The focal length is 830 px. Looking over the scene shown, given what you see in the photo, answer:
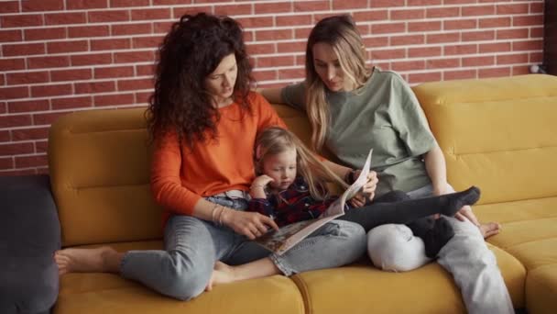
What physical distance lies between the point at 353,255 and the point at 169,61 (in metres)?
0.85

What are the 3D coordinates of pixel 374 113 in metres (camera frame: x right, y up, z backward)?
(0.33, 0.15, -2.83)

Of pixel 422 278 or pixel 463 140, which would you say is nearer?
pixel 422 278

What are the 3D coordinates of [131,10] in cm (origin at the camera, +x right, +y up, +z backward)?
(-71, 70, -397)

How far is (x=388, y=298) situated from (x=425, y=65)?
2274 millimetres

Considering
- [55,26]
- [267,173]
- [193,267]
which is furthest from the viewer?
[55,26]

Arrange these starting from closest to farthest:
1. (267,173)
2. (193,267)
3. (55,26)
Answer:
1. (193,267)
2. (267,173)
3. (55,26)

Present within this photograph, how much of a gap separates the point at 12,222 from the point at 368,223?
3.57 feet

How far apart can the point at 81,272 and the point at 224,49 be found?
0.81m

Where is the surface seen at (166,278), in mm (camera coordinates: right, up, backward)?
(-300, -325, -2213)

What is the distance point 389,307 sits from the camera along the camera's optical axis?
7.48 ft

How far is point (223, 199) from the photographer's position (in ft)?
8.53

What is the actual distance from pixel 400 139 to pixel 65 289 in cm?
123

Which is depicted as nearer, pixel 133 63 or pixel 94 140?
pixel 94 140

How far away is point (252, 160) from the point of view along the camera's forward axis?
2703mm

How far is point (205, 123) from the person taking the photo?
8.59 ft

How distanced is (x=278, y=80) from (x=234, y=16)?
39 cm

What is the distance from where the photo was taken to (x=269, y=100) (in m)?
3.03

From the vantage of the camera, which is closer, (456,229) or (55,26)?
(456,229)

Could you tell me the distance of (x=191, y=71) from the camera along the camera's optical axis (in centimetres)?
259

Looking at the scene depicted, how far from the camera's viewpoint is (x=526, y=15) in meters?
4.39

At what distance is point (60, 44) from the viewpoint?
3939mm

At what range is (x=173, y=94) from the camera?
2619 millimetres
